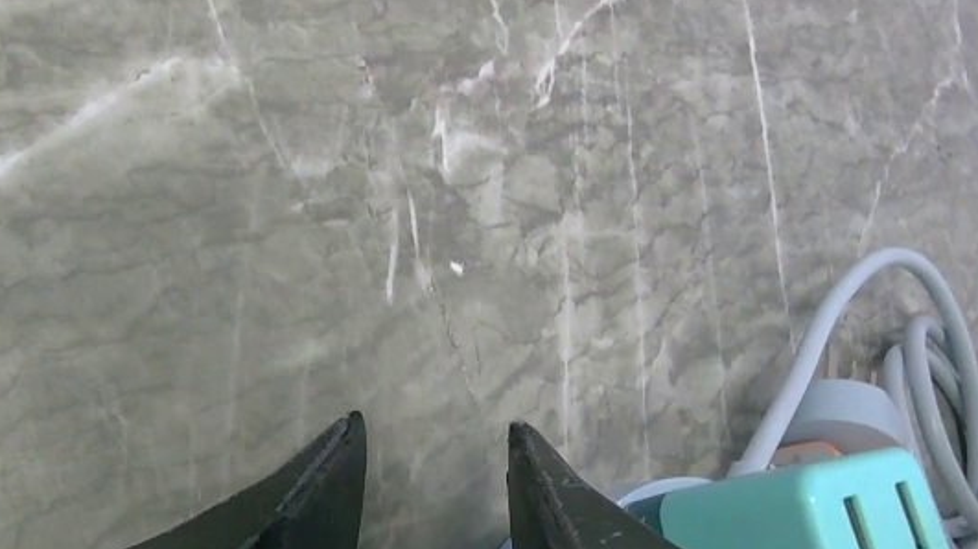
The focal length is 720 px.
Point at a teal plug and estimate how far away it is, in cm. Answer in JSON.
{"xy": [857, 513], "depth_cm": 12.1}
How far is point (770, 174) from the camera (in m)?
0.278
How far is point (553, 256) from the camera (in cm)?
20.3
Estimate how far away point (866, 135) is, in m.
0.333
